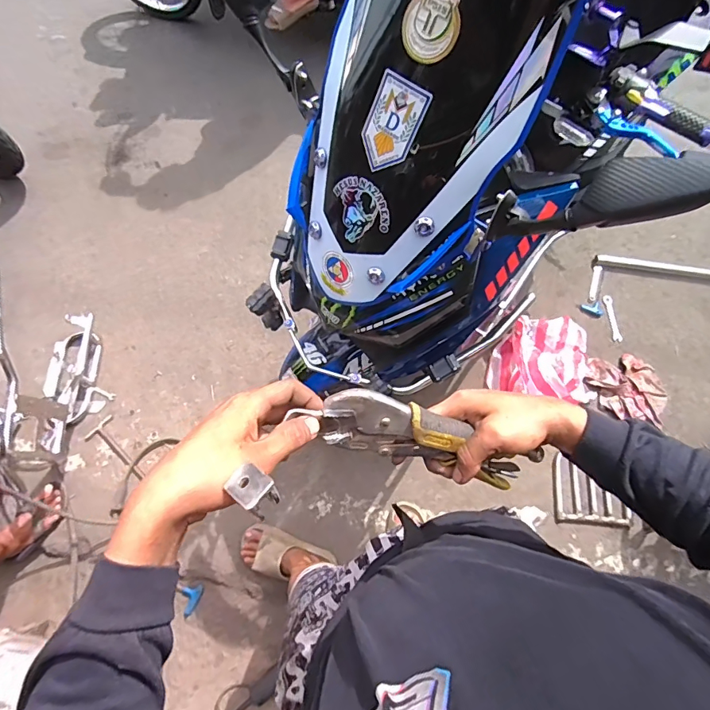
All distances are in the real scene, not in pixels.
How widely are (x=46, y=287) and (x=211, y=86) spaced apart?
125.6 centimetres

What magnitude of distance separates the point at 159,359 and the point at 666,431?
1.824 metres

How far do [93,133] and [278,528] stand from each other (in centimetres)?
184.3

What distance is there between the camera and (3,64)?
2.066m

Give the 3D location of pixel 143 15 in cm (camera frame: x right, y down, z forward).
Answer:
(-104.9, -169.7, 213.6)

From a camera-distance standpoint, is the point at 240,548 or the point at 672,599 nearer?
the point at 672,599

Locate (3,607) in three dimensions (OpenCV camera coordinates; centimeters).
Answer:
(-103.5, 73.6, 146.6)

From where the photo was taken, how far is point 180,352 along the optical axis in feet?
5.459

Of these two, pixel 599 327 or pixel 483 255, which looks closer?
pixel 483 255

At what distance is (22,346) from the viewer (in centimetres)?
164.1

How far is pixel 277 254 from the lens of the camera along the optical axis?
1032 millimetres

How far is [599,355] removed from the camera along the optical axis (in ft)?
5.221

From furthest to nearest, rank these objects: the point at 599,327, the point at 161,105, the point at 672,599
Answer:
1. the point at 161,105
2. the point at 599,327
3. the point at 672,599

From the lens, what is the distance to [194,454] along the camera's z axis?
0.340 metres

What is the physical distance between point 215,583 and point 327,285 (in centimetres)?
114.4

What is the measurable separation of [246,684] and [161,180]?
6.051 ft

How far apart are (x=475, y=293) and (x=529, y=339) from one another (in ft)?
2.640

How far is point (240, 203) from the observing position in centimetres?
183.3

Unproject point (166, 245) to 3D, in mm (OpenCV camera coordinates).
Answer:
(-753, -451, 1806)

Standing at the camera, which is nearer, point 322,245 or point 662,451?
point 662,451

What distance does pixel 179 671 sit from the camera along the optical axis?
1445mm

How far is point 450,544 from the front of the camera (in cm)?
43.3

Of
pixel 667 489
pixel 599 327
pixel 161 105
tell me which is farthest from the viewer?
pixel 161 105
